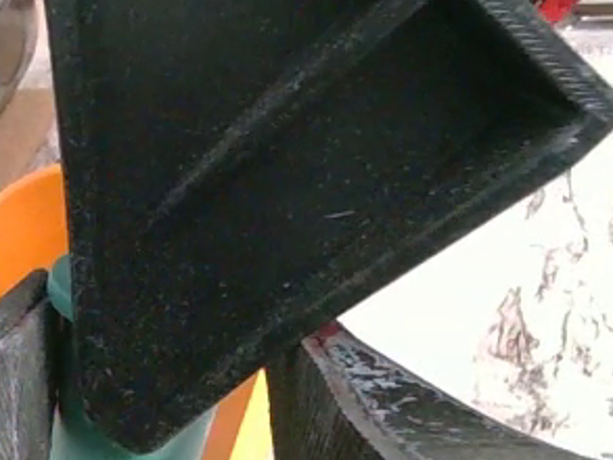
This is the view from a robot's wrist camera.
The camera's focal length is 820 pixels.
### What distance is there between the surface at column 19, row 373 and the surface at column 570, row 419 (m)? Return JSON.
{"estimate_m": 0.286}

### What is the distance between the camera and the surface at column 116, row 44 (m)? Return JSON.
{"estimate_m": 0.098}

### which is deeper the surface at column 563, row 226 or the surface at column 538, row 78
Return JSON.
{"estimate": "surface at column 563, row 226"}

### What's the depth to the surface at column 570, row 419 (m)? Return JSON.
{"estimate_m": 0.354}

